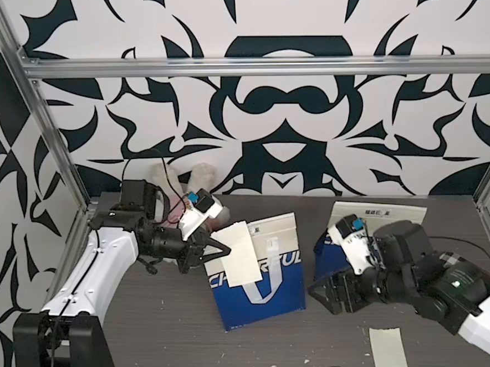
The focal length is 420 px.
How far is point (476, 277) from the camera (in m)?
0.529
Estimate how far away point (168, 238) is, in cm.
74.4
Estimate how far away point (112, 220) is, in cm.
64.1
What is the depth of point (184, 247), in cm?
74.6
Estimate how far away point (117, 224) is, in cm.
63.3
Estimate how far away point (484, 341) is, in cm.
50.0
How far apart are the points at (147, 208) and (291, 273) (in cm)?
32.0
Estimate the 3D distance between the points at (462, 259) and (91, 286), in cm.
88.8
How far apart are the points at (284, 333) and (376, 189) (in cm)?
55.7
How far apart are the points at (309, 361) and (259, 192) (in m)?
0.550
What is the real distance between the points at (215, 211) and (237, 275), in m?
0.158
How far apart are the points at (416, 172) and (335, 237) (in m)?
0.642
